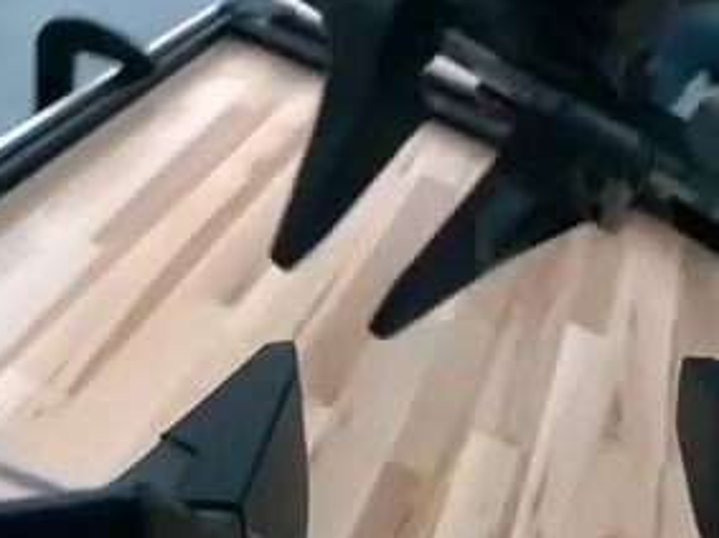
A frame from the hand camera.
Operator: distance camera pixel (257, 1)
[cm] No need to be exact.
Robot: 89
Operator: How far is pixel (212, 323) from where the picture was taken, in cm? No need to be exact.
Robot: 57
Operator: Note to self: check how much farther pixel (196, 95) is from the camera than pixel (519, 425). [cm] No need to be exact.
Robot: 21
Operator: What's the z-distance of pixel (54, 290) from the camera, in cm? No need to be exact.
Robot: 56
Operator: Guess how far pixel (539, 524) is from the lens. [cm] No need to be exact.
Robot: 50
